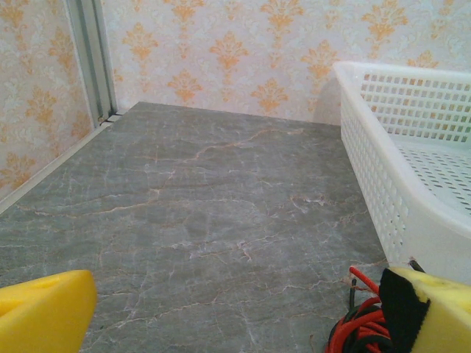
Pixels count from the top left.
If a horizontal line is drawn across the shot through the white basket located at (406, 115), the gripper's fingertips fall below it.
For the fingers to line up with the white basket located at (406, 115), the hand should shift 24.8 cm right.
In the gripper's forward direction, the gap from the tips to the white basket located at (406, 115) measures 35.0 cm.
